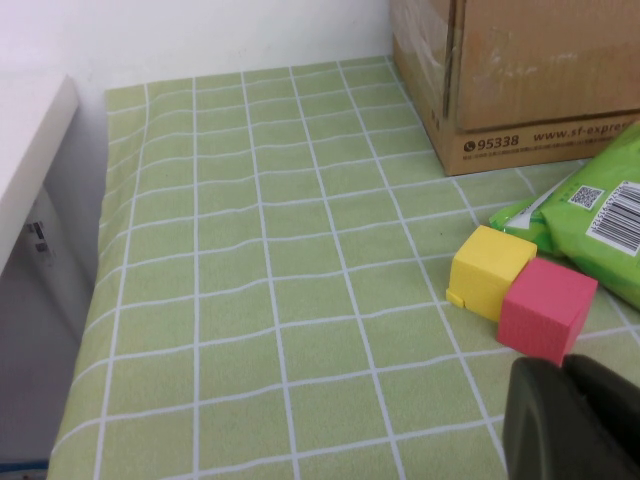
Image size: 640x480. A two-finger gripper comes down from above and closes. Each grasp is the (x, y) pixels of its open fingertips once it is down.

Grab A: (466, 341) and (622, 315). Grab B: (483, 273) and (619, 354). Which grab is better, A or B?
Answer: A

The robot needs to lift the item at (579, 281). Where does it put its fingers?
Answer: [[438, 285], [598, 320]]

